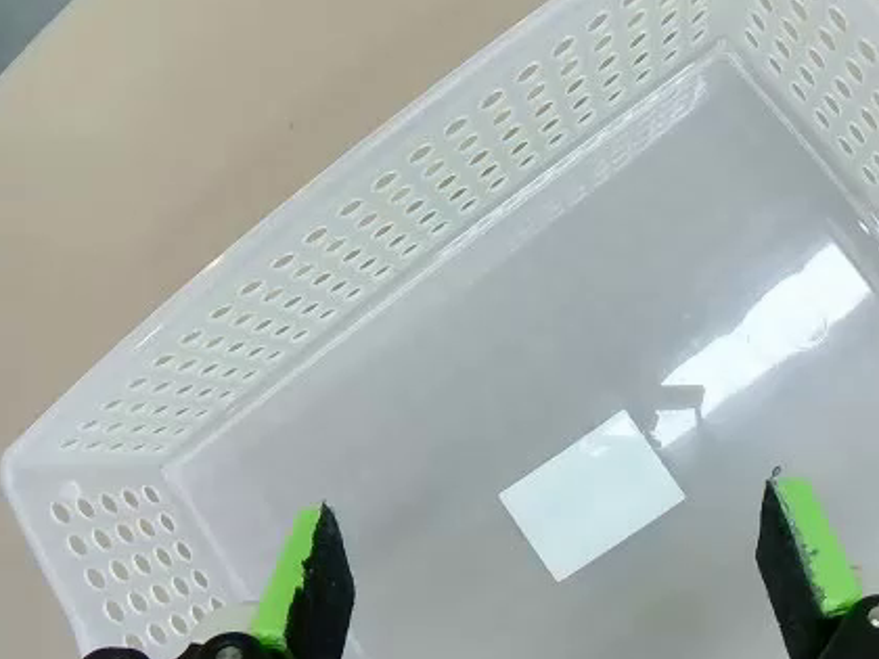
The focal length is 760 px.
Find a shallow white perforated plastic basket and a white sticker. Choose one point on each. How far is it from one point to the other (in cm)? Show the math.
Shallow white perforated plastic basket: pixel (656, 262), depth ≈ 24.5 cm
White sticker: pixel (603, 486), depth ≈ 23.7 cm
Gap in the image plane ≈ 7.4 cm
Depth gap = 24.5 - 23.7 = 0.8 cm
Total distance = √(gap in the image plane² + depth gap²) = √(7.4² + 0.8²) = 7.4 cm
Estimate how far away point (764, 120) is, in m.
0.245
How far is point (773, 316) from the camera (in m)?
0.236
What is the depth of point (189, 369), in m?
0.217
